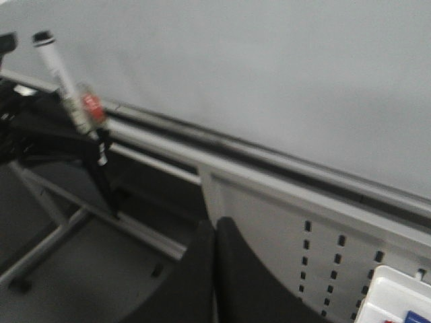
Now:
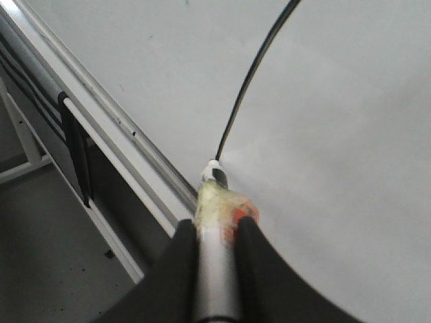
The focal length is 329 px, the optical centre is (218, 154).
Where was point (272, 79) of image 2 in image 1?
[158, 9]
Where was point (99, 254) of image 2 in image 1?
[147, 277]
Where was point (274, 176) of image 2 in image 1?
[186, 62]
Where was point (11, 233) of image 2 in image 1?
[67, 291]
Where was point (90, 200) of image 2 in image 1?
[117, 210]
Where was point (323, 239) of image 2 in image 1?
[220, 78]
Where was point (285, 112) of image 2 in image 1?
[170, 21]
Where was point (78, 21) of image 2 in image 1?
[60, 52]
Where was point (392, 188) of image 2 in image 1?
[218, 25]
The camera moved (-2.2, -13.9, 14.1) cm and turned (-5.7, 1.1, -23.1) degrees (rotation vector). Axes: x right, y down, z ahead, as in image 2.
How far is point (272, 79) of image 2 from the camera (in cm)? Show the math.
Same point in image 1: (158, 9)
Lens distortion: small
With the camera's turn undone = (158, 9) rotated by (5.7, -1.1, 23.1) degrees = (220, -46)
Parallax in y = -46 - 79 = -125 px
Pixels from centre = -46 - 154 = -200 px
Depth = (focal length × move down - pixels from centre × move ahead) / parallax = (329 × (-13.9) - (-200) × 14.1) / (-125) = (-4573.1 - (-2820)) / (-125) = -1753.1 / (-125) = 14.0 cm
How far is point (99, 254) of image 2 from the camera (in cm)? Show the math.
Same point in image 1: (147, 277)
Lens distortion: small
With the camera's turn undone = (147, 277) rotated by (5.7, -1.1, 23.1) degrees = (107, 205)
Parallax in y = 205 - 254 = -49 px
Pixels from centre = 205 - 154 = 51 px
Depth = (focal length × move down - pixels from centre × move ahead) / parallax = (329 × (-13.9) - 51 × 14.1) / (-49) = (-4573.1 - 719.1) / (-49) = -5292.2 / (-49) = 108.0 cm
